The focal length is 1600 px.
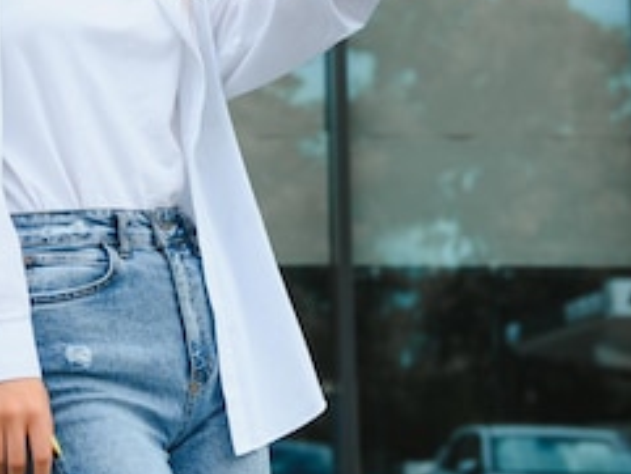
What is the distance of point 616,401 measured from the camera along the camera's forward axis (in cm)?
694

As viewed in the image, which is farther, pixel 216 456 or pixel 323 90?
pixel 323 90

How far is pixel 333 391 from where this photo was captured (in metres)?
6.72

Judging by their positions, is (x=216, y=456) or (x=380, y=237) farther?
(x=380, y=237)

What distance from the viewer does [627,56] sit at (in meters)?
7.10

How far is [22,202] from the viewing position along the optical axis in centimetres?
176

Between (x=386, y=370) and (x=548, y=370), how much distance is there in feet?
2.27

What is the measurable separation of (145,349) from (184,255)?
15 cm

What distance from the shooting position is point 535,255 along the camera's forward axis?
6965mm

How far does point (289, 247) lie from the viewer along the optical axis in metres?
6.84

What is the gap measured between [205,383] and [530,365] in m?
5.26

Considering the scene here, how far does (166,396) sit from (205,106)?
0.42m

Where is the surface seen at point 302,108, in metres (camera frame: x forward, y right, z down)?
(6.91, -0.06, -0.55)

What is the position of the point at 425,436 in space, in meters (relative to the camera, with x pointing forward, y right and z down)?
(6.86, 0.45, 0.83)

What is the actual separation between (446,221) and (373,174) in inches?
14.6

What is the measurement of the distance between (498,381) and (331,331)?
2.46ft

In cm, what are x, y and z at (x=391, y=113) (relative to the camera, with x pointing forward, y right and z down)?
(696, 33, -53)

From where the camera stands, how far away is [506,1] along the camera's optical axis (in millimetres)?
7118

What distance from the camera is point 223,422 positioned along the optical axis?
182 cm

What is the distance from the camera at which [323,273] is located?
269 inches
